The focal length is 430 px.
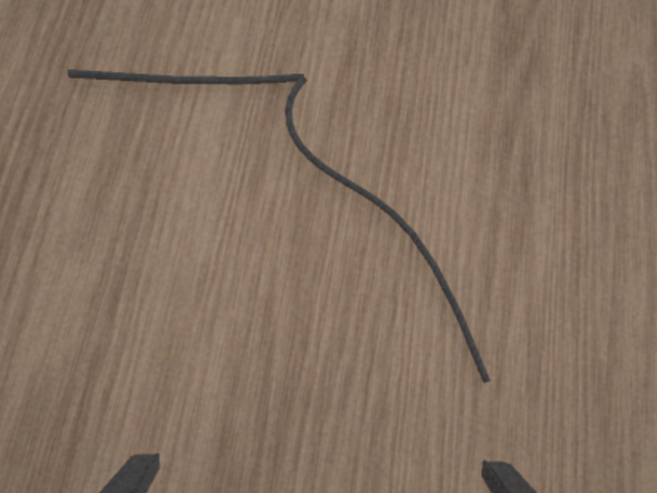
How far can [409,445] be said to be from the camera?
197 mm

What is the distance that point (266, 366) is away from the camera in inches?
7.47

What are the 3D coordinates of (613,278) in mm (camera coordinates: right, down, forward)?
(159, 19, 250)

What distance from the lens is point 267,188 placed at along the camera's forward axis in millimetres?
212

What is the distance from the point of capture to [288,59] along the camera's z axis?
23.3 cm

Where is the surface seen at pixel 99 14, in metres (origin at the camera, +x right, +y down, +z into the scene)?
(-0.112, -0.113, 0.213)

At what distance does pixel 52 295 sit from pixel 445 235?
187mm

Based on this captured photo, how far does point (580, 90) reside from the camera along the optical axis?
28.0 centimetres

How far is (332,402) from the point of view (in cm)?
19.3

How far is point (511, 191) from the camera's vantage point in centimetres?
24.8

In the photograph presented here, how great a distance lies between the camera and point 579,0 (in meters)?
0.30

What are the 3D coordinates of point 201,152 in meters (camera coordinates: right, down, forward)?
(-0.062, -0.044, 0.208)

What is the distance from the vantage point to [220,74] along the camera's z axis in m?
0.22
